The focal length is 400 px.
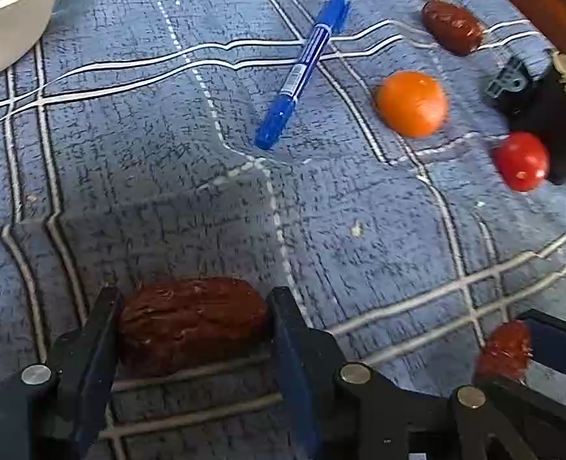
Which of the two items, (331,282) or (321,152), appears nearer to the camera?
(331,282)

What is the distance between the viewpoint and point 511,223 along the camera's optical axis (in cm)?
17.2

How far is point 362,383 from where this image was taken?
0.082 m

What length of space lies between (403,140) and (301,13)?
4.01 inches

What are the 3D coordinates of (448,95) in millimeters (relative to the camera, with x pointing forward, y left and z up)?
(204, -97, 72)

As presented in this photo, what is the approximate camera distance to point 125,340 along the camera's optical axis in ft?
0.324

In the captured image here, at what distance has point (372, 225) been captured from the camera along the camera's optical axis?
15.3 centimetres

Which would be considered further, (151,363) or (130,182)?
(130,182)

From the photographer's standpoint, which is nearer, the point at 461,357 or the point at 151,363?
the point at 151,363

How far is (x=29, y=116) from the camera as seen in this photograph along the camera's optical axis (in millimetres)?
140

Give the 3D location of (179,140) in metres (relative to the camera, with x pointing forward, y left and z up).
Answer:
(0.148, 0.040, 0.035)

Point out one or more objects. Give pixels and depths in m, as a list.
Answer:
- bench [133,145]: 0.145 m
- red date [192,323]: 0.104 m

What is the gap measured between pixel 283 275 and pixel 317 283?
1.2cm

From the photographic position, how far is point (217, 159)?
0.142 metres

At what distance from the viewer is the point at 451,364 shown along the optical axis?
0.139 m

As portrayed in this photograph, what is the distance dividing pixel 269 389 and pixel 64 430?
0.229 feet

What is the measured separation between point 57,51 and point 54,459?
181mm

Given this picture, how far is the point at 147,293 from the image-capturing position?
106 millimetres
